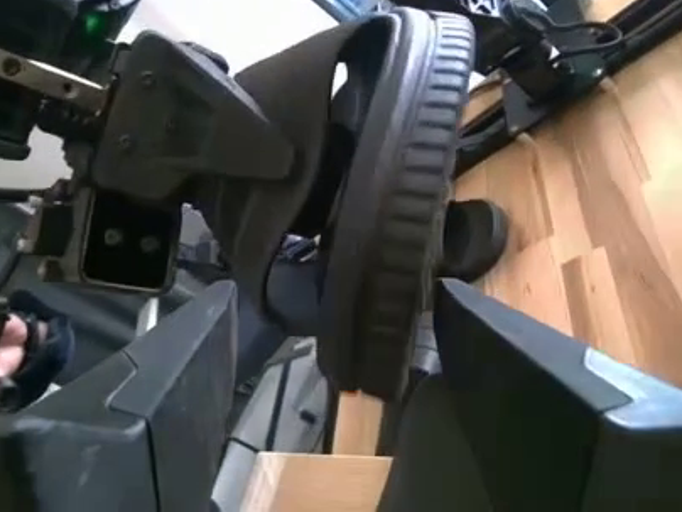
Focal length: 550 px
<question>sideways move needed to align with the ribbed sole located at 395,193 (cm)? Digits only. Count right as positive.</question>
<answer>1.3</answer>
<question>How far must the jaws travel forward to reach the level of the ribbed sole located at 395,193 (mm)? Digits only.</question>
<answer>18</answer>
